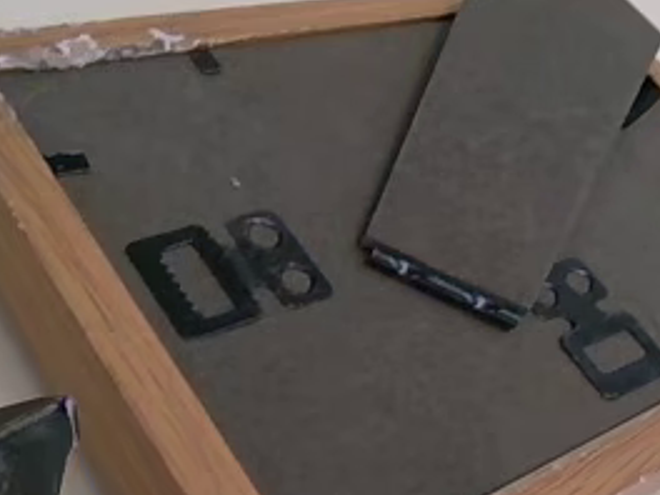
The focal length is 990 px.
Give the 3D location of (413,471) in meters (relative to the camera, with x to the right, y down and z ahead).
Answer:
(0.012, 0.031, 0.135)

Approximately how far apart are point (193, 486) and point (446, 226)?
0.071m

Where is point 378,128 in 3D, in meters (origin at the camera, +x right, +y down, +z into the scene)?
(0.009, -0.022, 0.188)

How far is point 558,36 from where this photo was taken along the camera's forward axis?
223 mm

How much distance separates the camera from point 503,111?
7.80 inches

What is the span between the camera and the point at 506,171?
0.613 ft

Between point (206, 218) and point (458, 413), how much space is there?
0.049m

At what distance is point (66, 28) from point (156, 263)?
0.051 metres

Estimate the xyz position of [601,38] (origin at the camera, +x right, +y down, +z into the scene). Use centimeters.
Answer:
(6.1, -4.6, 22.8)

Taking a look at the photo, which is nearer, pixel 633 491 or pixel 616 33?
pixel 633 491

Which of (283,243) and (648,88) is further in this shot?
(648,88)

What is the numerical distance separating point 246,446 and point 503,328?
55mm

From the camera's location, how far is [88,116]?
161mm

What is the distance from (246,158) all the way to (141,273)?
0.034 meters

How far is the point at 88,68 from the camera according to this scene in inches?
6.63

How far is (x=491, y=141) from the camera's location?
191 mm

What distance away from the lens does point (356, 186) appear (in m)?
0.175

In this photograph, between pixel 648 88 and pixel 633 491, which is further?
pixel 648 88

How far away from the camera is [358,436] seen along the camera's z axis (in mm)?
136

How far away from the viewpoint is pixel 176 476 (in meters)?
0.120

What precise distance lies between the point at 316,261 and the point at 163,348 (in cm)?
3.4
